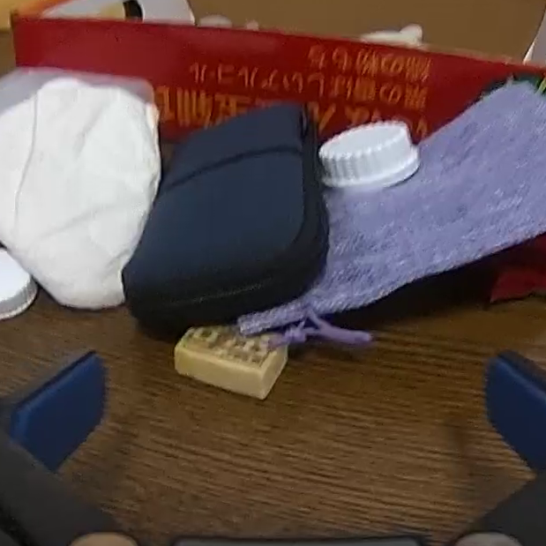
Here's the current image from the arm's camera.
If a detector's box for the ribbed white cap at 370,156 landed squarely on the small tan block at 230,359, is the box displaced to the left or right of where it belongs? left
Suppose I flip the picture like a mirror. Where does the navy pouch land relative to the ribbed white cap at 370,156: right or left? right
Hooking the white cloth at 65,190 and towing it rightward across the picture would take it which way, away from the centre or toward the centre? toward the centre
